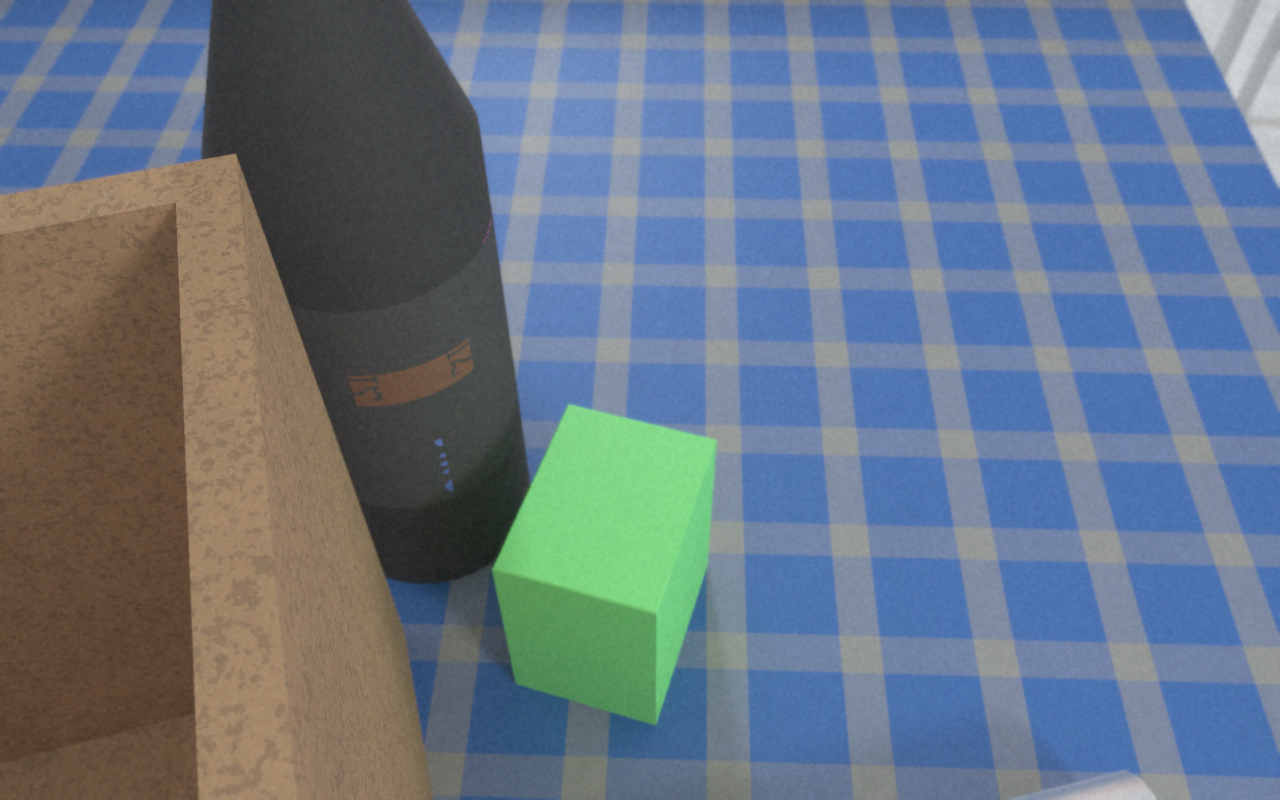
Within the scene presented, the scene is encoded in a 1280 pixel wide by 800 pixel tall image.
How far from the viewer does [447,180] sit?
234 mm

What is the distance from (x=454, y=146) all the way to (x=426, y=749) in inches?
6.34

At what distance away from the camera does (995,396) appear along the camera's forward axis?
0.377 metres

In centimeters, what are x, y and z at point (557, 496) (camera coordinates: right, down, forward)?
(-2.0, 2.4, 27.8)

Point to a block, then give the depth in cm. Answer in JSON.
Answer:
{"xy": [607, 561], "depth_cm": 26.6}

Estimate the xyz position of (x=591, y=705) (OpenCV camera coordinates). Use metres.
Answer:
(-0.013, 0.083, 0.307)

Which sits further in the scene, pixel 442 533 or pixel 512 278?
pixel 512 278

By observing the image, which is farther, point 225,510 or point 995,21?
point 995,21

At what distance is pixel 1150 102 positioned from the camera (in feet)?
1.575

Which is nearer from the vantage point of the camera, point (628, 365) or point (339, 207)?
point (339, 207)

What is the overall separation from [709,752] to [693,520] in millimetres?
66

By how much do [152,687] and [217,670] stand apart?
18.1 centimetres

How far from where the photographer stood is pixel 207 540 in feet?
0.468

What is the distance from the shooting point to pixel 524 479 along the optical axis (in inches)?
13.23

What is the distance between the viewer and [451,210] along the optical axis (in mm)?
239

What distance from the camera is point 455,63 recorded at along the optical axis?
0.502 meters

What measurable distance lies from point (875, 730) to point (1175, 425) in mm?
153

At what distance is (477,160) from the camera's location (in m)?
0.245
